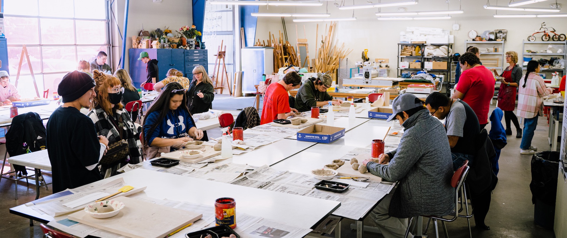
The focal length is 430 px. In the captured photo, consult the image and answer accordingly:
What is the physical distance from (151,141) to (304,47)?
11856 millimetres

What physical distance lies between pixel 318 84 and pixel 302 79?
3.09 meters

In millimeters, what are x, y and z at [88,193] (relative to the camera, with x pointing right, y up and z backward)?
(-1068, -410, -2336)

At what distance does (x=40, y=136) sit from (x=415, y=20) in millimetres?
11807

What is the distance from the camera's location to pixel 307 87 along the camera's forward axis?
20.2 ft

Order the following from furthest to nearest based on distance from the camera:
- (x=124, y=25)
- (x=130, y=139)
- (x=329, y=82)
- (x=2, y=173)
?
(x=124, y=25), (x=329, y=82), (x=2, y=173), (x=130, y=139)

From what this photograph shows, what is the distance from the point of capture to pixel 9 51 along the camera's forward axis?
8641 mm

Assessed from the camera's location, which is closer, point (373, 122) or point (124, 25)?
point (373, 122)

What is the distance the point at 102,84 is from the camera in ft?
11.6

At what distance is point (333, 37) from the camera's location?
15.0 metres

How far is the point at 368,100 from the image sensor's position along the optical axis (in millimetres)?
7043

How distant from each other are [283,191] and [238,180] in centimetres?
35

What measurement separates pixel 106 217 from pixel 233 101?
1100 cm

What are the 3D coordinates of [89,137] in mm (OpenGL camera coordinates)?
(-1186, -114, -2609)

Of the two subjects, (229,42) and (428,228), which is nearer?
(428,228)

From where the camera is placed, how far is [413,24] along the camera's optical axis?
13.7m

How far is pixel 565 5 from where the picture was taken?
40.8ft

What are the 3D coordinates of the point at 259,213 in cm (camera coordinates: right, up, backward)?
(-12, -47, -211)

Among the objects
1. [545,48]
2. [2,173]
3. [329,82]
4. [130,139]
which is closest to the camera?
[130,139]

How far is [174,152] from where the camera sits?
333 centimetres

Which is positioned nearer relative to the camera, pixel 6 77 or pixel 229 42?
pixel 6 77

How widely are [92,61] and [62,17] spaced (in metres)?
1.28

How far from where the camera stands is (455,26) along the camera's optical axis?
43.3ft
